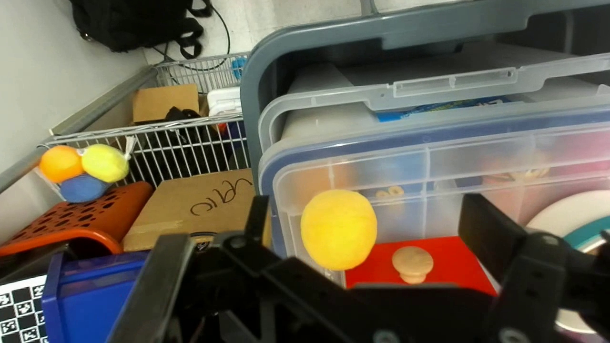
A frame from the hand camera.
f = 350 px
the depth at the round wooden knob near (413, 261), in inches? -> 11.8 in from the camera.
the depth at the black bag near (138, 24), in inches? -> 38.4 in from the camera.
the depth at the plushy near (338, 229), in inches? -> 10.9 in from the camera.
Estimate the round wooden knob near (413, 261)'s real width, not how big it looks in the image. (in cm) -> That'd be about 3.5 cm.
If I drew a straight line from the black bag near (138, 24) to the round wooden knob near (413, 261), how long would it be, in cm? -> Approximately 100.3 cm.
